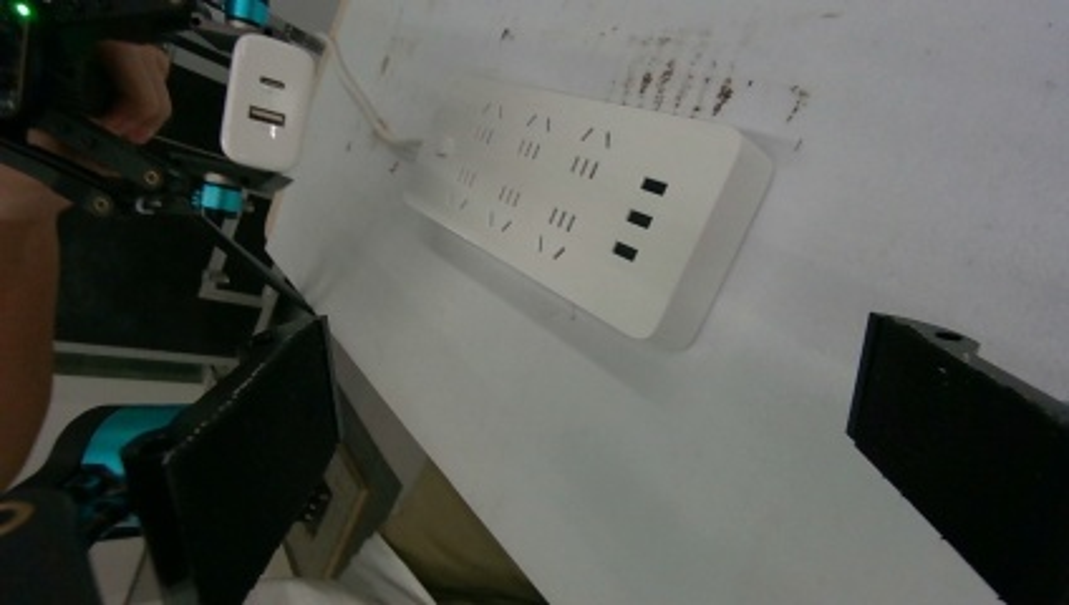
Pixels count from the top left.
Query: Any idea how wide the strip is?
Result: About 8.4 centimeters
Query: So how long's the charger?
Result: About 4.7 centimeters
